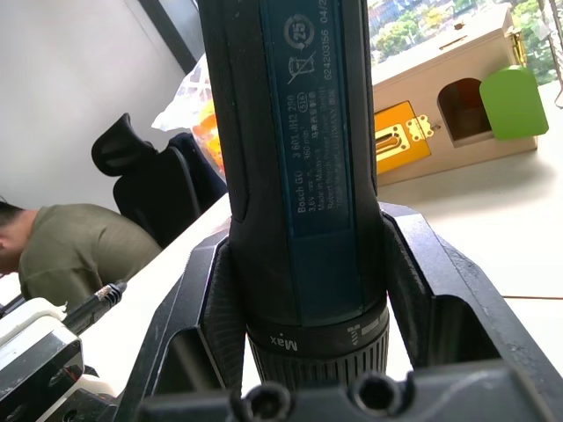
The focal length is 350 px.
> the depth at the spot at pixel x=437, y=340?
Depth: 2.4 inches.
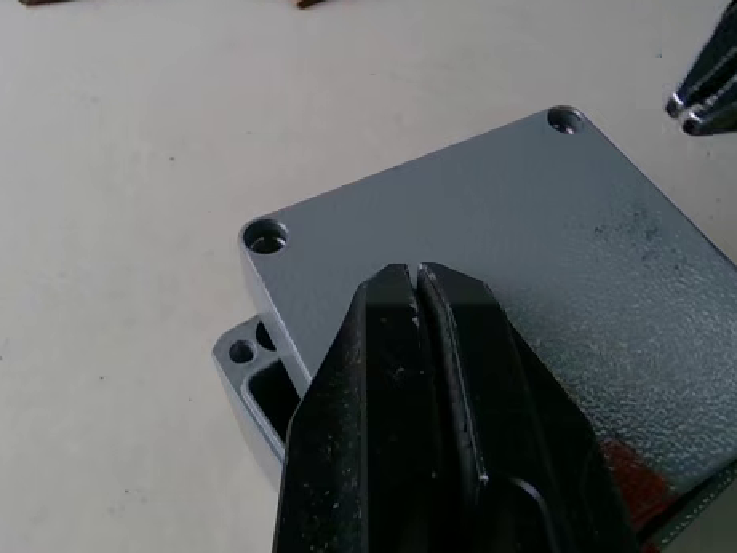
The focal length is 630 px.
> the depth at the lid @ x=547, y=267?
Depth: 4.6 inches.
